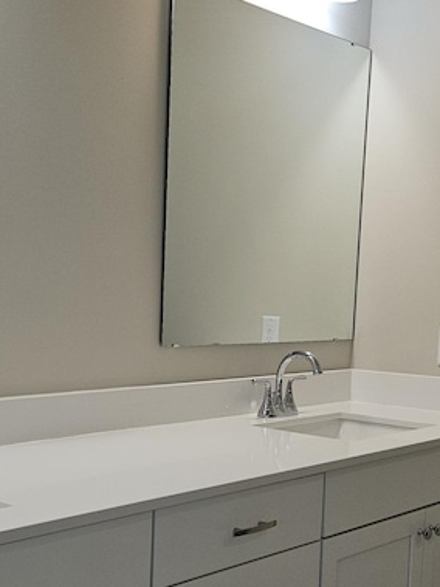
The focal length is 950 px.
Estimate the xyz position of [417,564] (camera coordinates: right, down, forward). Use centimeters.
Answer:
(45, 62, 217)

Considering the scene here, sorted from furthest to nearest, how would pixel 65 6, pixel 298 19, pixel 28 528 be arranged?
1. pixel 298 19
2. pixel 65 6
3. pixel 28 528

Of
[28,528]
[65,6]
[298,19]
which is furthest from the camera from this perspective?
[298,19]

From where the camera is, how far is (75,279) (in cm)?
204

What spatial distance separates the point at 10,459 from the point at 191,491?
41 centimetres

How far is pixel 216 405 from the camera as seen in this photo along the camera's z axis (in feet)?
7.72

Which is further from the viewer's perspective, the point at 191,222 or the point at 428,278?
the point at 428,278

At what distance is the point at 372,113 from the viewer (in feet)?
9.40

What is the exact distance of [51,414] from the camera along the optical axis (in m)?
1.94

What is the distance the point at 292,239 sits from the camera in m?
2.62

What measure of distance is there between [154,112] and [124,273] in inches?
14.8

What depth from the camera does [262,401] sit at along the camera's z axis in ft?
8.05

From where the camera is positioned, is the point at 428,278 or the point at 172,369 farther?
the point at 428,278

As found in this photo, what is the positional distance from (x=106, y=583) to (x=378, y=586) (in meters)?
0.84

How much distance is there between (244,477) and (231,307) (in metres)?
0.86

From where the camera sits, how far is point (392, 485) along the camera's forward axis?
2059 millimetres

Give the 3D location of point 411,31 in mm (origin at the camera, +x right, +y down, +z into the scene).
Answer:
(526, -719, 2790)

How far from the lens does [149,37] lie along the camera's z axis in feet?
7.21

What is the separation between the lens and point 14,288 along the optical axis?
75.4 inches

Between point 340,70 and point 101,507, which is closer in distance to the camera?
point 101,507

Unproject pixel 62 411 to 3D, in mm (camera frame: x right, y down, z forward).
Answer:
(-329, 246, 1968)

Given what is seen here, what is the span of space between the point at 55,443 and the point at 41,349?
0.67 feet

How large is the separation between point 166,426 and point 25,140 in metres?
0.72
